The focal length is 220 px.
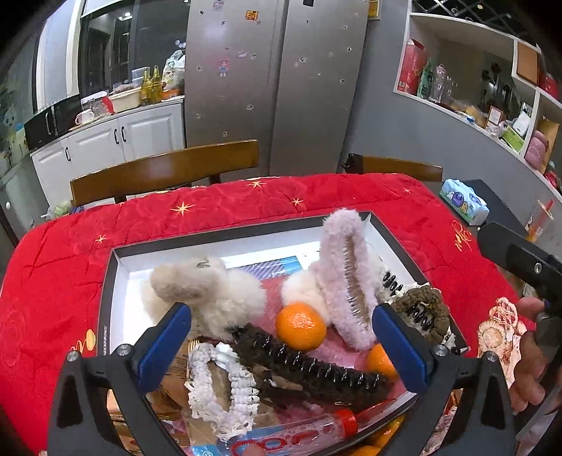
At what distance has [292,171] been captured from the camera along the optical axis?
120.4cm

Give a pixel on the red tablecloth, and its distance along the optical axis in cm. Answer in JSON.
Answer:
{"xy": [225, 207], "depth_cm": 29.3}

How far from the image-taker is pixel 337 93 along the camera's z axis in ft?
3.03

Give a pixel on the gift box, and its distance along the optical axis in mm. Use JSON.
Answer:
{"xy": [218, 236], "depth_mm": 210}

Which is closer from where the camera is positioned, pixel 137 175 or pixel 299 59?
pixel 137 175

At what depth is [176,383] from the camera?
11.2 cm

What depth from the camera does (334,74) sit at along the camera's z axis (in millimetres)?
841

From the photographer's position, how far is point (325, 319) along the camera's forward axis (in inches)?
6.28

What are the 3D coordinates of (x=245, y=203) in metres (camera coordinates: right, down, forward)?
(-0.052, -0.054, 0.303)

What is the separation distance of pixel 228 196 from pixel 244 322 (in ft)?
0.72

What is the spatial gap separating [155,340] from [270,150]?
44.49 inches

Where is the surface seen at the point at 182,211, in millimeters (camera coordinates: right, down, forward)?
(-140, -42, 279)

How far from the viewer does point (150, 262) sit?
0.642ft

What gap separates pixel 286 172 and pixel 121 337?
1174 mm

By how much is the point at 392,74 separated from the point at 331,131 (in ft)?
1.63

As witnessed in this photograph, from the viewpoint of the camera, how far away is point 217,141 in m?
0.94

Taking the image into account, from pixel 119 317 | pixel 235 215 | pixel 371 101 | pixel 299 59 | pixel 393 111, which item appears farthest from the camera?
pixel 371 101

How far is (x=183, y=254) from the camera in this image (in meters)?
0.20

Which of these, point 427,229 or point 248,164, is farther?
point 248,164
